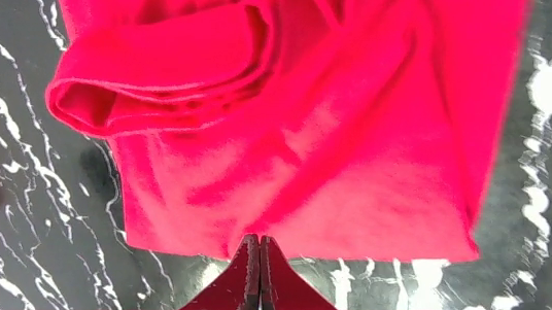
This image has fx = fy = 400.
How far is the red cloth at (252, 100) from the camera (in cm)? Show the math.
Actual size ~ 19.5 cm
Edges: (47, 100), (507, 100)
Size in pixels = 507 - 47 = 460 px
Depth = focal length * actual size / size in pixels = 400 * 19.5 / 460 = 17.0 cm
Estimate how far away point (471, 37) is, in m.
0.149
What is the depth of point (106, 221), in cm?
28.3
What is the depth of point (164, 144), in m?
0.193
